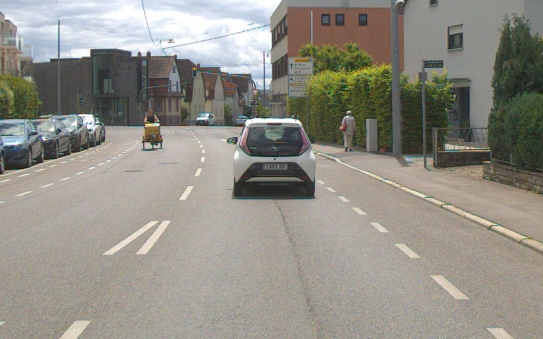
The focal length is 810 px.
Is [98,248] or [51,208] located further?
[51,208]

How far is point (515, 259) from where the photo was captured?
874 centimetres

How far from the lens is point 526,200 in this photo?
13729 mm

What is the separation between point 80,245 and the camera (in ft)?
33.1

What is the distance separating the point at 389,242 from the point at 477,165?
1363cm

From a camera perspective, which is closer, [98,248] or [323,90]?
[98,248]

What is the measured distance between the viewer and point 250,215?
12717 millimetres

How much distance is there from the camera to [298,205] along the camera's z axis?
14090 millimetres

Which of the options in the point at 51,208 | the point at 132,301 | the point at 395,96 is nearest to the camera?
the point at 132,301

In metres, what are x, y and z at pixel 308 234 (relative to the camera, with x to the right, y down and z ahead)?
(0.49, 0.81, 10.73)

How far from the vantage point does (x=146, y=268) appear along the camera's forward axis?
8353 millimetres

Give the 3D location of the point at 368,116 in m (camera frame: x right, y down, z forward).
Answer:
(3.90, -2.02, 32.33)

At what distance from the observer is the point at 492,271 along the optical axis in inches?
319

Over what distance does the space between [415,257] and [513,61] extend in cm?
1014

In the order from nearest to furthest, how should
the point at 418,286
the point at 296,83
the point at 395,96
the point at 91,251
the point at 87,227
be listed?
1. the point at 418,286
2. the point at 91,251
3. the point at 87,227
4. the point at 395,96
5. the point at 296,83

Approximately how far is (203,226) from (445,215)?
155 inches

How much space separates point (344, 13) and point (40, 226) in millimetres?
54269

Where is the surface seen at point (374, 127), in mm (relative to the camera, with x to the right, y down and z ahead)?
(3929, -1526, 30655)

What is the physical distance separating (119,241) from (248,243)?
1.63 metres

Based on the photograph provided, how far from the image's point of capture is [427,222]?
1178cm

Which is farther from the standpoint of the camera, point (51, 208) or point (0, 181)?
point (0, 181)

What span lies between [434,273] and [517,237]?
101 inches

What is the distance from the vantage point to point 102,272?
319 inches
